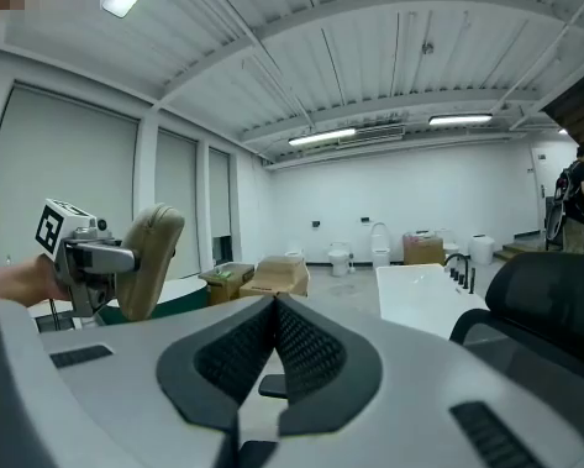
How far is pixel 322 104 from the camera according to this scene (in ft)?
8.152

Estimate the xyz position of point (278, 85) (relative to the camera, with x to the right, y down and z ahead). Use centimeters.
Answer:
(-15.6, -190.6, 197.4)

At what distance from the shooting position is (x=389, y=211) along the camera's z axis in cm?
390.8

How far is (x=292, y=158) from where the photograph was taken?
177.67 inches

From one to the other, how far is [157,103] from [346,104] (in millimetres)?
2718

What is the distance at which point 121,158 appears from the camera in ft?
5.324

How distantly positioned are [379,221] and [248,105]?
137.56 inches

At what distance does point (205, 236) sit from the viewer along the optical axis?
275.0 centimetres

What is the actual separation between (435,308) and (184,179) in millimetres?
3229

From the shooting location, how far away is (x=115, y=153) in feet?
5.064

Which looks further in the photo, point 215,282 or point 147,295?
point 215,282

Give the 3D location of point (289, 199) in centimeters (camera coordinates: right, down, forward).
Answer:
(-5.8, -86.3, 464.1)

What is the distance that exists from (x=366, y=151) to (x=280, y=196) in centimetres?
231.2

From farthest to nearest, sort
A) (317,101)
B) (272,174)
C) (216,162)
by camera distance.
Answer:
1. (272,174)
2. (216,162)
3. (317,101)

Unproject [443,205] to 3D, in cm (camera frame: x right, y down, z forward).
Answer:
(332.5, -52.0, 348.2)

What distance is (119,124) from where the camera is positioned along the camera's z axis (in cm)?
150.9

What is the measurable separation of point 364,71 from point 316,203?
2996 millimetres

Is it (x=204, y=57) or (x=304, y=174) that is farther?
(x=304, y=174)

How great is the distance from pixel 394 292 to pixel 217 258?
3.080m

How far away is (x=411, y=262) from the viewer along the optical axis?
3299mm

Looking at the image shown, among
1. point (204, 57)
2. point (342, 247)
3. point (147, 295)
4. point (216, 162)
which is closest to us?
point (147, 295)

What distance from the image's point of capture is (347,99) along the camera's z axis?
2.360m

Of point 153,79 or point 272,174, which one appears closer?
point 153,79
